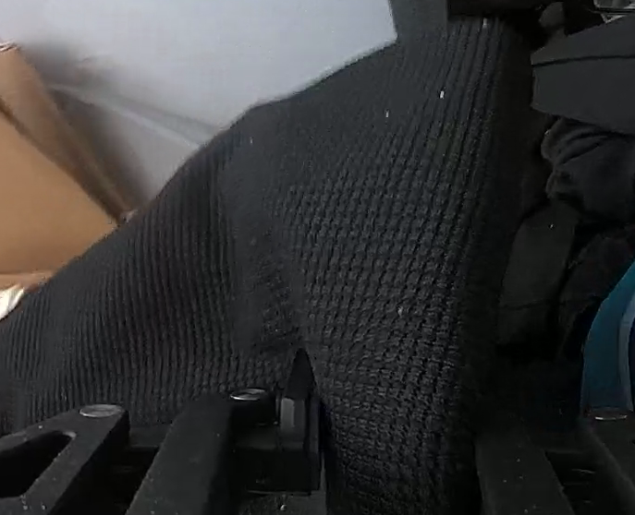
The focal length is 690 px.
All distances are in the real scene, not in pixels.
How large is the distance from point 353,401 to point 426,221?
27mm

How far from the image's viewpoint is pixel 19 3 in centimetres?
35.4

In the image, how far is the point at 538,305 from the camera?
29.2 centimetres

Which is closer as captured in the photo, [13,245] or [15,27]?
[15,27]

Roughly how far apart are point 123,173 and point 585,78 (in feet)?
0.996

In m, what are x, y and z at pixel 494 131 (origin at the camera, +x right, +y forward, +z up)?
(0.024, 0.090, 0.017)

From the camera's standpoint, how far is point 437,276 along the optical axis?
8.9 centimetres

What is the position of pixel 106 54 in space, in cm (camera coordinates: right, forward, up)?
(-12.5, 37.6, 11.7)

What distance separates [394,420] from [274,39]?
0.305m

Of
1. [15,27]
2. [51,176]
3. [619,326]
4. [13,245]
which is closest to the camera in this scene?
[619,326]

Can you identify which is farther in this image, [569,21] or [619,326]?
[569,21]

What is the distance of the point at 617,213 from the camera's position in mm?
256

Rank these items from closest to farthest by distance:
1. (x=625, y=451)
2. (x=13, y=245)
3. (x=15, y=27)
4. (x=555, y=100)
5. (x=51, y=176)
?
(x=625, y=451), (x=555, y=100), (x=15, y=27), (x=51, y=176), (x=13, y=245)

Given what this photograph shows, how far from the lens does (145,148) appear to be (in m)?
0.427

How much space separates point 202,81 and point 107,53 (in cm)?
6.0

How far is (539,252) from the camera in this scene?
310mm

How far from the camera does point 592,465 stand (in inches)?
3.09

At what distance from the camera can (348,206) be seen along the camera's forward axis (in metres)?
0.100

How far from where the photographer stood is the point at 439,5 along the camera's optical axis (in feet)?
1.747

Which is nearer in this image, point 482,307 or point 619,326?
point 482,307

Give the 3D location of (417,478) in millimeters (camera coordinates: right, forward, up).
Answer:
(13, 87, -30)

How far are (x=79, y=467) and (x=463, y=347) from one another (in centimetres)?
5.0

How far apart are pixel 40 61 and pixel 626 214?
33.8 centimetres
